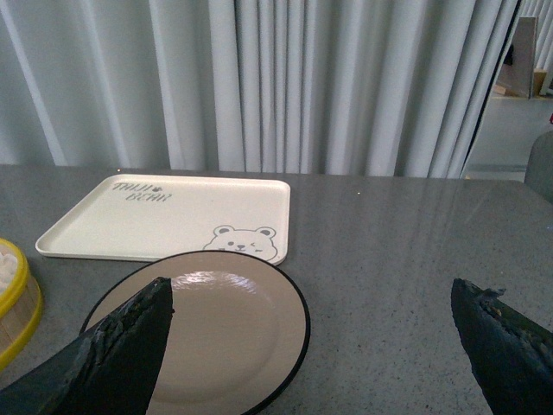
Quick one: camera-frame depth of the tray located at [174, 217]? 0.587 m.
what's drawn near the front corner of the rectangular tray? a cartoon bear face outline
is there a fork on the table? No, there's no fork in view.
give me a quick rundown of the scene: A dark grey speckled tabletop holds a cream rectangular tray and a round beige plate with a dark rim, with a yellow-banded round container partly visible at the left edge. Two dark gripper fingers reach in from the bottom corners. Light grey curtains hang behind the table.
